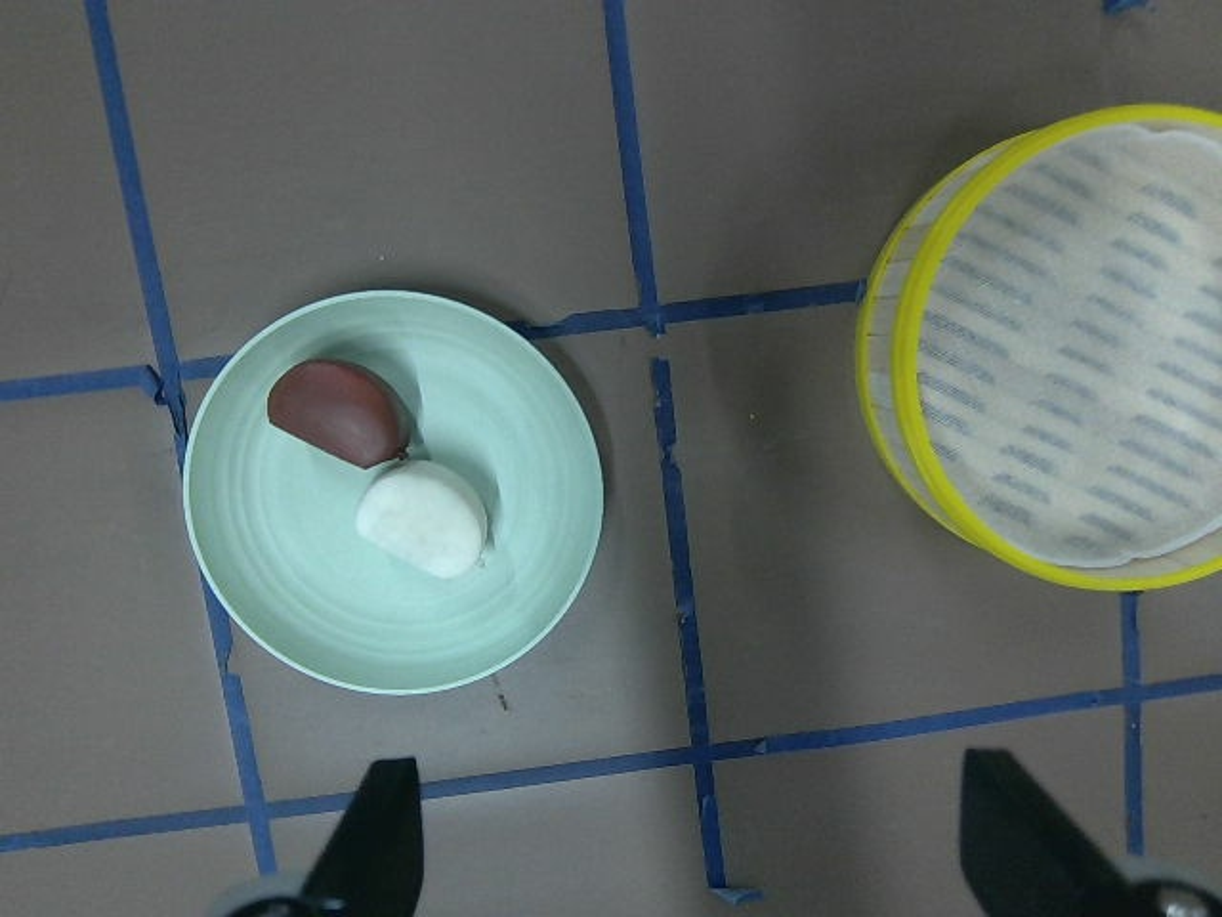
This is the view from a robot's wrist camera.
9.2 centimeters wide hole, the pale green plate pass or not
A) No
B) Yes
A
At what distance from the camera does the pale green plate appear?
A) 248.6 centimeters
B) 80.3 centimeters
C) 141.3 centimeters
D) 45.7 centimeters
D
